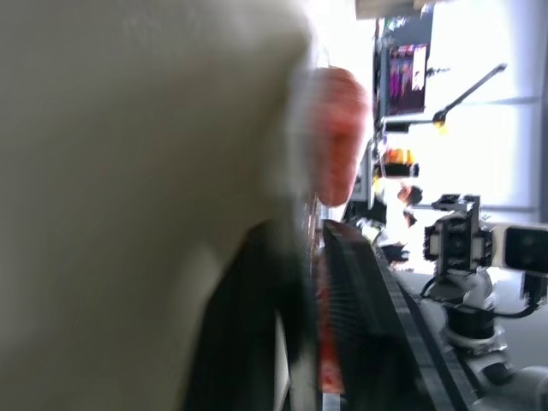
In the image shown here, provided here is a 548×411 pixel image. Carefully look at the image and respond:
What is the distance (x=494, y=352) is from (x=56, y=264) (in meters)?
0.482

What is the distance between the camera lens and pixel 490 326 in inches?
15.50

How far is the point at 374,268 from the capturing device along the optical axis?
2.75 inches

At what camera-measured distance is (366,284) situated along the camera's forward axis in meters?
0.066

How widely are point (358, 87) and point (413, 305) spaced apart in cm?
9.8

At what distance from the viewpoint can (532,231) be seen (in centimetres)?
33.0

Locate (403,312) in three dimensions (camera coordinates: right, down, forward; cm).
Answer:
(2.4, 2.0, 6.2)

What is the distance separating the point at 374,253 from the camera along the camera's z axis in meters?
0.073

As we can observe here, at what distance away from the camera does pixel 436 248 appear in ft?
1.160

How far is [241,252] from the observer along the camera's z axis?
0.241 ft

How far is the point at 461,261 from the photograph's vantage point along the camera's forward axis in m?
0.341

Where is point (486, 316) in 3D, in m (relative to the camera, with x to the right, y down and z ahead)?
(0.237, 0.122, 0.371)

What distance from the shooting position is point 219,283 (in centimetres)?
6.9

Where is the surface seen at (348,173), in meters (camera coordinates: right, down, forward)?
(0.030, -0.013, 0.136)
